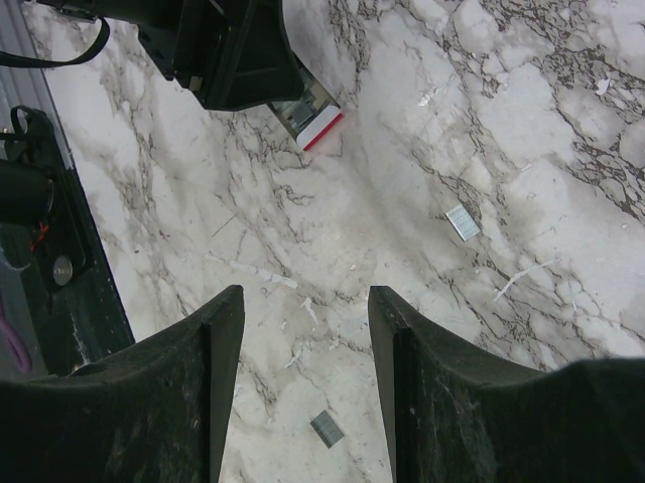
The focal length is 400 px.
Query: Which one is more in the foreground, the spot at 293,432 or the spot at 516,259?
Result: spot at 516,259
Query: Quick one: depth of the marble at 252,274? Give it in cm. Digits only.
Result: 31.0
Query: Can you estimate how far the spot at 293,432 is from the marble at 252,274? Give it in cm. Digits only.
Result: 12.0
Query: So how far away from us is the stapler at 314,121 in this picture? Give it in cm. Digits only.
Result: 28.1
Query: What distance is the spot at 355,59 from the camera at? Give it in cm. Digits only.
Result: 28.2
Query: Which is further off, the spot at 159,220 or the spot at 623,299?
Result: spot at 159,220
